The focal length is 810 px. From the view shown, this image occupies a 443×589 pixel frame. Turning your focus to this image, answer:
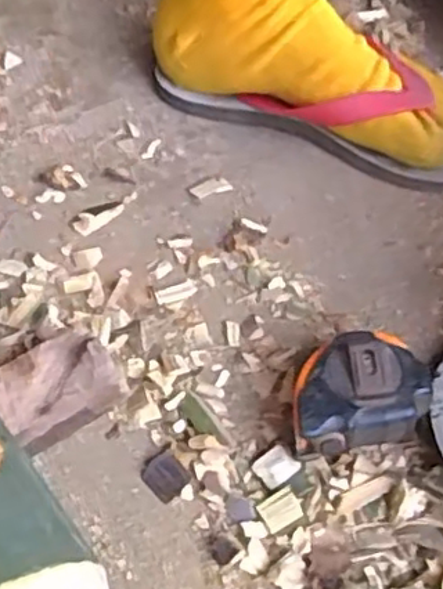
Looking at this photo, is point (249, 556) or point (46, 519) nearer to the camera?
point (46, 519)

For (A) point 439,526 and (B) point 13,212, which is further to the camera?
(B) point 13,212

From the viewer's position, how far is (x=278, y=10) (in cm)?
50.9

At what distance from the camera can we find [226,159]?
0.543m

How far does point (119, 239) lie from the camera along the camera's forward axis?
502mm

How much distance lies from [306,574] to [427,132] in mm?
293

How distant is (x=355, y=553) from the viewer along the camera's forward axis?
0.374m

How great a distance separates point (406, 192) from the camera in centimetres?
52.8

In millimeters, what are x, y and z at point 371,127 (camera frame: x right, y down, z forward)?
(97, -105, 522)

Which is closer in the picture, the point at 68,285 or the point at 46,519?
the point at 46,519

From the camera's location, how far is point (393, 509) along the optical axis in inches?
14.92

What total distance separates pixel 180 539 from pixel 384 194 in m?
0.268

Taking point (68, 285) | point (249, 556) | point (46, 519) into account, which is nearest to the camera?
point (46, 519)

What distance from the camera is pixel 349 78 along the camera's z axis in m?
0.518

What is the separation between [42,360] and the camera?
1.341ft

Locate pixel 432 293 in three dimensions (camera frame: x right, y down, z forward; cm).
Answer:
(12.7, 0.0, 47.7)

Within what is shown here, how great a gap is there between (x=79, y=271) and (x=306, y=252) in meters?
0.135

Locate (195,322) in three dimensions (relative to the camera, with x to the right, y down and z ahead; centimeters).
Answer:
(-1.4, 1.7, 46.2)

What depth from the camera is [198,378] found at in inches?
17.20

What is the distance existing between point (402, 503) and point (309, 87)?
27.7 centimetres

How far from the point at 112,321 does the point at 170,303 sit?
3.5 centimetres

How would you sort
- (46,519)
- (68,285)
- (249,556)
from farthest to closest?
(68,285)
(249,556)
(46,519)

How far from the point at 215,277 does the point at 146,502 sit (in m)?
0.147
